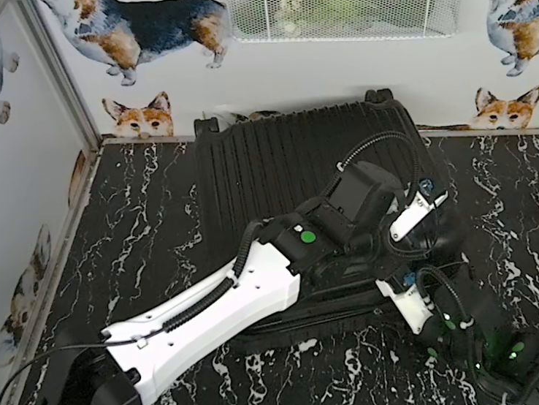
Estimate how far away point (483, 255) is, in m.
1.040
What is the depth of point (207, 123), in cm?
100.8
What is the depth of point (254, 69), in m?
1.161
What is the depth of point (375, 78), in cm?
115.6
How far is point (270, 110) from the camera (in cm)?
125.8
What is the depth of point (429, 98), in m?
1.223
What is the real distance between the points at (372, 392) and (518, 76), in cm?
72.6
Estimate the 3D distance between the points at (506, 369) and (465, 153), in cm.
65.3
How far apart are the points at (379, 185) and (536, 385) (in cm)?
28.8
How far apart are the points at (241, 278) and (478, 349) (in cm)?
32.2
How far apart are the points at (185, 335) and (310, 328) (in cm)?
41.0
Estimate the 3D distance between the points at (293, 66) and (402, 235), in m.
0.591
